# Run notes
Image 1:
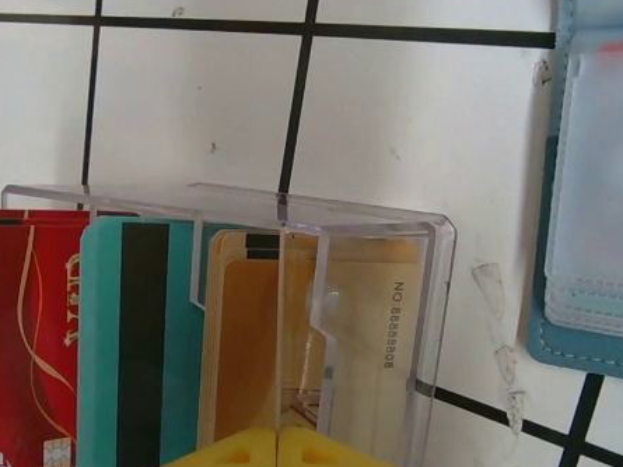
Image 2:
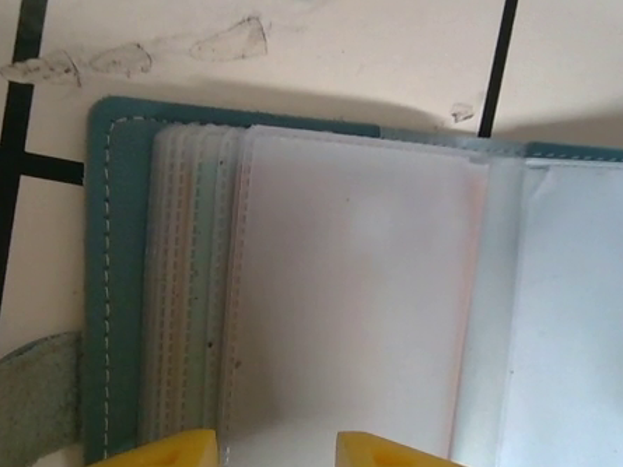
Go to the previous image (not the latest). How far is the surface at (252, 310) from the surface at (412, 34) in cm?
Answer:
9.0
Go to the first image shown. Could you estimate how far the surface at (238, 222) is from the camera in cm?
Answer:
13.6
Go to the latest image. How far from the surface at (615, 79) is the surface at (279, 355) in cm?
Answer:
12.0
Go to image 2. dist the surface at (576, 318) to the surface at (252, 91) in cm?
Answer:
9.1
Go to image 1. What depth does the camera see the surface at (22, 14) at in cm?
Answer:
24.4
